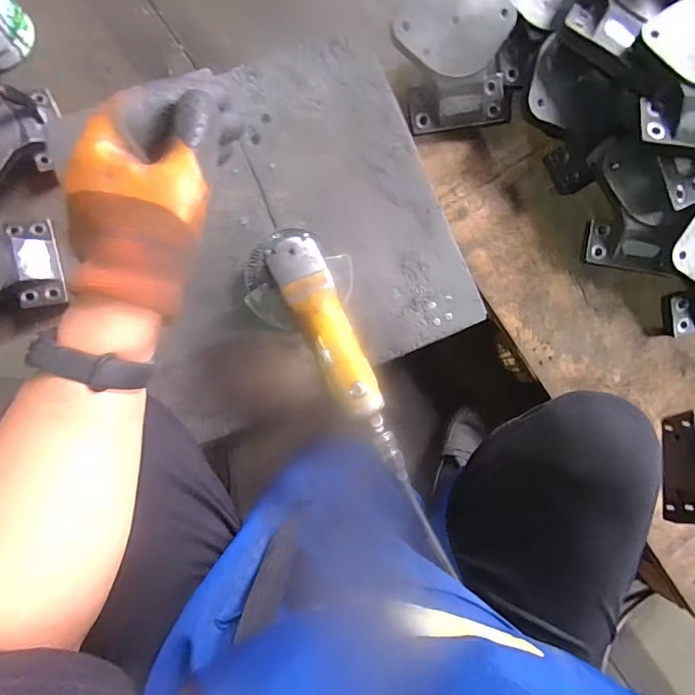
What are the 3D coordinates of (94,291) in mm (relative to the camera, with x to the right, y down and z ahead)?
(-132, -29, 235)

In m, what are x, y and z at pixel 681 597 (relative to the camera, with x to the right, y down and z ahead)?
(0.505, 0.378, 0.614)

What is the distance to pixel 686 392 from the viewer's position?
25.09 inches

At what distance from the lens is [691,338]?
2.071 ft

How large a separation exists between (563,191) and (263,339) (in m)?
0.512

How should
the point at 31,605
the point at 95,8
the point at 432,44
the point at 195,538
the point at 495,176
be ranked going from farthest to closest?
the point at 95,8 → the point at 495,176 → the point at 432,44 → the point at 195,538 → the point at 31,605

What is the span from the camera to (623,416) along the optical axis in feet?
1.029

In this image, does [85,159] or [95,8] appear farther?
[95,8]

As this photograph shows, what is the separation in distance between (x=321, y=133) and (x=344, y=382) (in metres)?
0.283

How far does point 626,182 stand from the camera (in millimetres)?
584

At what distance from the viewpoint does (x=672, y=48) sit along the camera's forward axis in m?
0.509

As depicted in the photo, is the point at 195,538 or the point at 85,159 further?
the point at 195,538

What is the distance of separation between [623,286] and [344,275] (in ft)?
1.573

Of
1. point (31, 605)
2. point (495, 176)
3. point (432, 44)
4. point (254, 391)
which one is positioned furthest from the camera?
point (495, 176)

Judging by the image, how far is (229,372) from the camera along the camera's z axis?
44.8 centimetres

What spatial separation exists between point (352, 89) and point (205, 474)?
1.377ft

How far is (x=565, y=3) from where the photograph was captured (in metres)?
0.604

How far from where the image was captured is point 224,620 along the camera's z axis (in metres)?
0.316

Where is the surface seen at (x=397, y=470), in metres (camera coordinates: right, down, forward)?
(0.043, 0.105, 0.365)

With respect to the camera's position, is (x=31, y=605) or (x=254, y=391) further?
(x=254, y=391)

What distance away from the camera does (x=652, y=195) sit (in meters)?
0.570

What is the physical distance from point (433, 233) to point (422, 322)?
9.7 centimetres

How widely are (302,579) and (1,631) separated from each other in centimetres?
17.6
